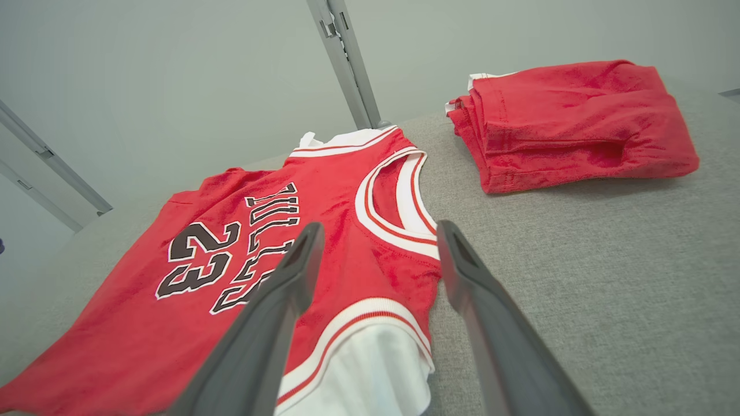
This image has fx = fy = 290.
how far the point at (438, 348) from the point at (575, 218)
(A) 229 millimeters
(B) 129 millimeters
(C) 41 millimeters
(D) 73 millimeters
B
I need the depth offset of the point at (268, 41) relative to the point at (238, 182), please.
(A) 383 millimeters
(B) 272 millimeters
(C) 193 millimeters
B
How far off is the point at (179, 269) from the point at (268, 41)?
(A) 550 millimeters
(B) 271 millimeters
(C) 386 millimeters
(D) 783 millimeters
A
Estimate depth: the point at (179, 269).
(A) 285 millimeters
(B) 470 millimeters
A
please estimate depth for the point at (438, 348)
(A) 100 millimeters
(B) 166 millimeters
B
